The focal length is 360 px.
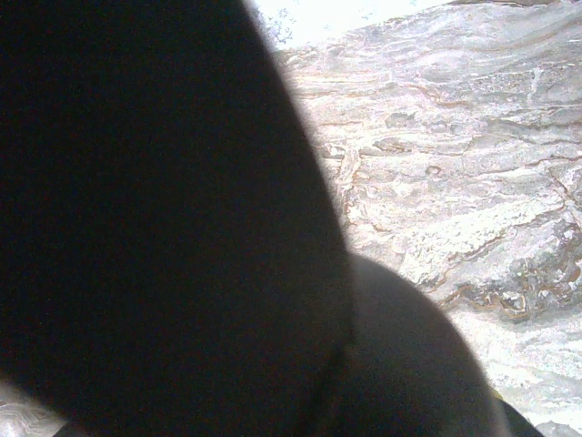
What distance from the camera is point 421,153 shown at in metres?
0.357

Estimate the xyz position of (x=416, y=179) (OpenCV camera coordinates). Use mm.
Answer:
(120, -38, 343)

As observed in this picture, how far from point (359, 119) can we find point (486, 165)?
0.465 feet

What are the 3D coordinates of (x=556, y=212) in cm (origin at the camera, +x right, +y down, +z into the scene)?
(22.0, -0.5, 29.2)

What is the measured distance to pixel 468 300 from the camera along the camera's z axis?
0.903 feet

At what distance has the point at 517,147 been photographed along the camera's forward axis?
0.332m

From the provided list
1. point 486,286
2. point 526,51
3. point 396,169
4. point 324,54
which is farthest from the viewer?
point 324,54

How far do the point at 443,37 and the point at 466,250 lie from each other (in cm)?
29.0

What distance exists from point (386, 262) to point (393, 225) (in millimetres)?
38

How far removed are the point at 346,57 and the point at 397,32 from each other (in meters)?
0.075

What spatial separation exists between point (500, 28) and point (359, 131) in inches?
8.61

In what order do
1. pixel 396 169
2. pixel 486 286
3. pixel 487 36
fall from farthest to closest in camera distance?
pixel 487 36, pixel 396 169, pixel 486 286

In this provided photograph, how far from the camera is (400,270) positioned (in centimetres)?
30.1

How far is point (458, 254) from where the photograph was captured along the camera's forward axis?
11.64 inches

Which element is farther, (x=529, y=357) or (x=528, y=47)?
(x=528, y=47)

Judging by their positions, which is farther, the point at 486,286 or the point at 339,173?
the point at 339,173

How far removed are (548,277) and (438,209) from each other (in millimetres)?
98

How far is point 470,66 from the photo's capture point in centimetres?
40.0

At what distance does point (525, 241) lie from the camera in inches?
11.30

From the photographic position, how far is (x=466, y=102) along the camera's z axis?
375 millimetres

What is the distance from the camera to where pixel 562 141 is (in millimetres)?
324

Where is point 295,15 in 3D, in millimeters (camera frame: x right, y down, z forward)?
(4, -271, 472)

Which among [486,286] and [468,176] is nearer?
[486,286]
